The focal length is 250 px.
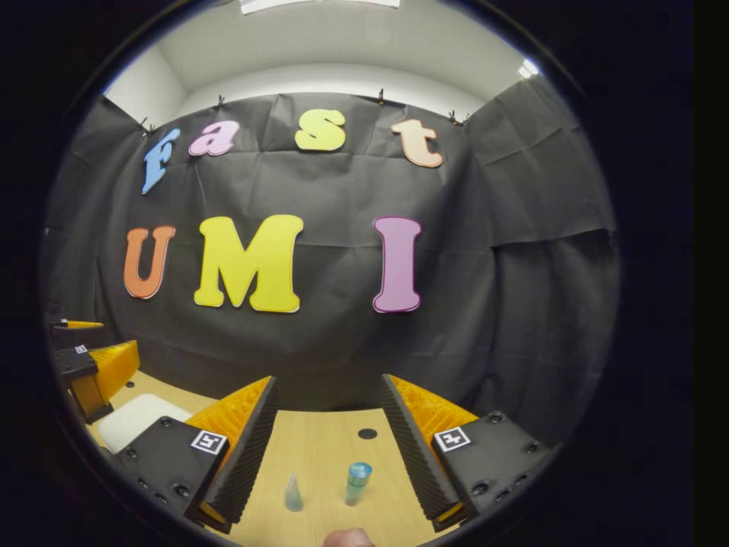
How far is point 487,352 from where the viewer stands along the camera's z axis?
948 millimetres

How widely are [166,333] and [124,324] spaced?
264 millimetres

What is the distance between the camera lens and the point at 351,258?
77.4cm

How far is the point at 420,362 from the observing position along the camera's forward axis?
804 mm

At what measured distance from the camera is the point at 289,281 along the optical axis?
74.5 centimetres

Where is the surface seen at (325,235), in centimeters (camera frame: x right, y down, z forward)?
(-12.1, -13.8, 78.2)

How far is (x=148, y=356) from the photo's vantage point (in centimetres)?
63.0

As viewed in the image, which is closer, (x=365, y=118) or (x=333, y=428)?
(x=333, y=428)

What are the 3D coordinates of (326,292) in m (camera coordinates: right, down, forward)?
(-0.112, 0.065, 0.748)

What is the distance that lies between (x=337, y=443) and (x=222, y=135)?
134.0 centimetres

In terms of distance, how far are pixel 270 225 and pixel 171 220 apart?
0.426 meters

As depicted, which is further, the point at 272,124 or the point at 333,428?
the point at 272,124

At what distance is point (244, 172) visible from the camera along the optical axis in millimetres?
796

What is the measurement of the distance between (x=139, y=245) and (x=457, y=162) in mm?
1403

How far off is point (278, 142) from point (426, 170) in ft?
1.963

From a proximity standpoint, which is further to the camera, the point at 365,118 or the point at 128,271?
the point at 365,118

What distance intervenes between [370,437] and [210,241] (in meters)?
0.870

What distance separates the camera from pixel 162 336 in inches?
25.69

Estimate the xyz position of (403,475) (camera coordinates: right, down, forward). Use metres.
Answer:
(0.122, 0.516, 0.387)

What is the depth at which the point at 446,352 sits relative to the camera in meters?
0.840

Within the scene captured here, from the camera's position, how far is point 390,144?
908mm
